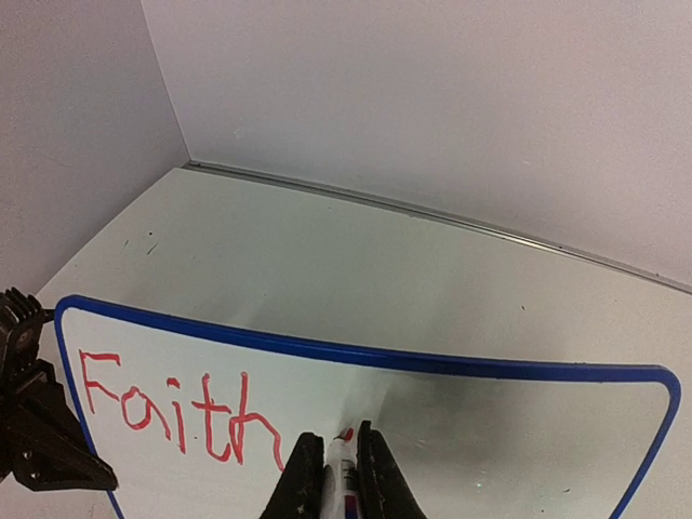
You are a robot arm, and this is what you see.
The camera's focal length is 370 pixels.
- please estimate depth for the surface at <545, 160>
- Depth: 37.8 cm.
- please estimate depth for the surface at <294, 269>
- Depth: 44.3 cm.
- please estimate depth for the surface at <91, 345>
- Depth: 15.2 cm.
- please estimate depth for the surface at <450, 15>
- Depth: 32.3 cm.
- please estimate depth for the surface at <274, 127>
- Depth: 55.8 cm.
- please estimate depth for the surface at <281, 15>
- Depth: 41.2 cm.
